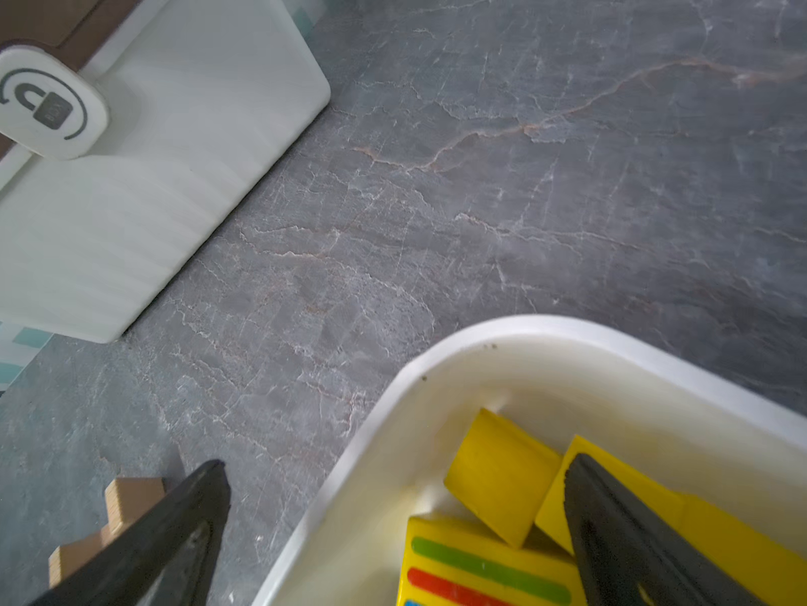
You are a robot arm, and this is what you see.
If the tan block at pixel (131,495) were slid sideways to the farther side edge of the photo, which edge would it reach, right or left? Answer in JSON.
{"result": "right"}
To swap the places of the tan block at pixel (131,495) and the small yellow block at pixel (505,468), which way in the image must the tan block at pixel (131,495) move, right or left? Answer in JSON.
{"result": "right"}
If a flash went off at the camera, which object would its light reach last, the small yellow block at pixel (505,468) or the tan block at pixel (131,495)? Answer in JSON.
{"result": "the tan block"}
